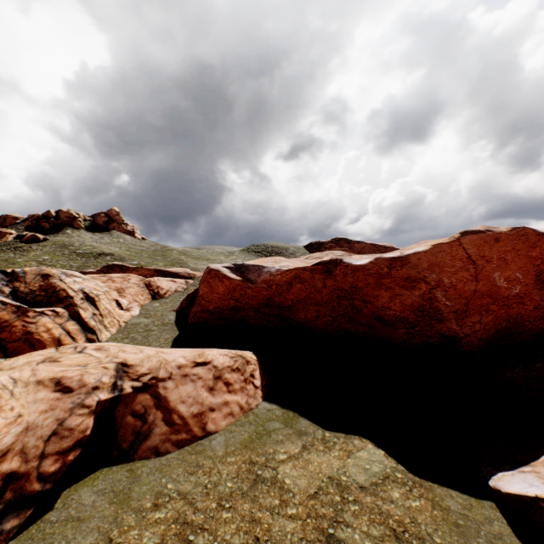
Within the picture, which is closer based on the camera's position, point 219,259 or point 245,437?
point 245,437

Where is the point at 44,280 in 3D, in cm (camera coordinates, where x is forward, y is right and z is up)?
(2084, -1742, -68)

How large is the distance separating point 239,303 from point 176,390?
11.4 meters

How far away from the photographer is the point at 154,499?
930 centimetres

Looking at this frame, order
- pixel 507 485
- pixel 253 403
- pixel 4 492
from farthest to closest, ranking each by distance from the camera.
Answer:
pixel 253 403 > pixel 507 485 > pixel 4 492

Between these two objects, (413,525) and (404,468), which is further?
(404,468)

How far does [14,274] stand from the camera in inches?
792

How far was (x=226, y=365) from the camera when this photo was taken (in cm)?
1518

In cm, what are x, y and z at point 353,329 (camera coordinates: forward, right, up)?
(2186, 652, -461)

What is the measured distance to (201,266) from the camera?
50094 mm

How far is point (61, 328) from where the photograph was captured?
1903 centimetres

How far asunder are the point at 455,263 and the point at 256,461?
16534mm

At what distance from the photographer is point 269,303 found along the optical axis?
74.5ft

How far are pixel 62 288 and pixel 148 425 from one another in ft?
50.5

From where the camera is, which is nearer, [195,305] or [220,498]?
[220,498]

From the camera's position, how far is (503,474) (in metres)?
9.77

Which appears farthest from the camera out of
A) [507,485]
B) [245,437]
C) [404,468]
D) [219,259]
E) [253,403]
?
[219,259]

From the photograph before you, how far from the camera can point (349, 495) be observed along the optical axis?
9609mm

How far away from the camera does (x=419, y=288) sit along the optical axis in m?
18.0

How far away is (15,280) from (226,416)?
19.0 metres

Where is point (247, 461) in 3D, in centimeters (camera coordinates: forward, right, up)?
(1098, -98, -763)

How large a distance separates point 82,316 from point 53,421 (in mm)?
12958

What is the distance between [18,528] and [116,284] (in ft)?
85.9
